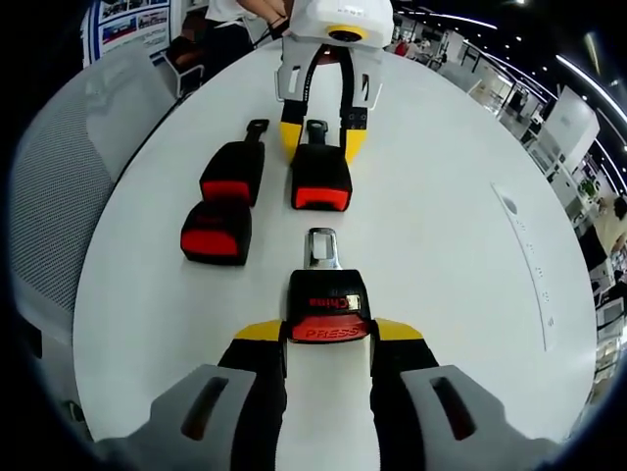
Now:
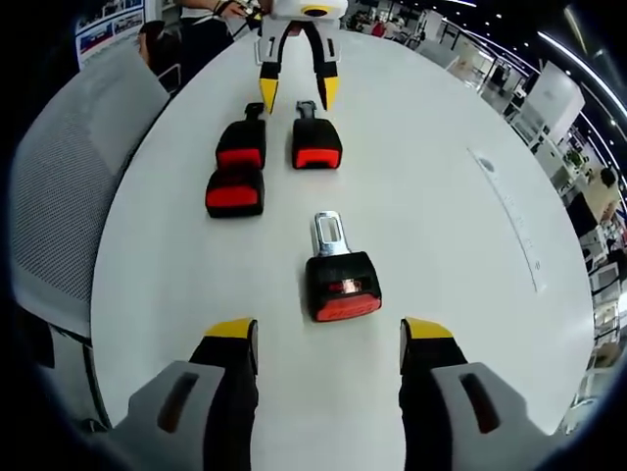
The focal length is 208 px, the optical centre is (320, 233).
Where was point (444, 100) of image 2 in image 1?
[468, 130]
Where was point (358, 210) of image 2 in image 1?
[363, 269]
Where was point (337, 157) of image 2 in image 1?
[345, 199]
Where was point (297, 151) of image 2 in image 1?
[297, 189]
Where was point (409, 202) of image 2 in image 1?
[425, 259]
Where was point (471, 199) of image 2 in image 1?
[493, 251]
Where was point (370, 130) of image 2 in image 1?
[389, 163]
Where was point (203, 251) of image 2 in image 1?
[177, 298]
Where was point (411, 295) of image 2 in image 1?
hidden
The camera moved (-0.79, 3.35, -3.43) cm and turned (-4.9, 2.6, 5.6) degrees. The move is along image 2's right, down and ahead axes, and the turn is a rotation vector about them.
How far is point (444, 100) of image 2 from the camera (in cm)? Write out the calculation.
Same point in image 1: (468, 130)
Lens distortion: too large to triangulate
Depth by eye ≈ 42.7 cm
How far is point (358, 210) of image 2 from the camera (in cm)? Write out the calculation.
Same point in image 1: (363, 269)
Lens distortion: small
With the camera's turn undone = (363, 269) rotated by (4.9, -2.6, -5.6) degrees = (355, 247)
Shift in y = 247 - 210 = 37 px
Pixels from centre = 247 - 233 = 14 px
Depth = (focal length × move down - pixels from centre × move ahead) / shift = (208 × 3.35 - 14 × (-3.43)) / 37 = (696.8 - (-48.02)) / 37 = 744.82 / 37 = 20.1 cm
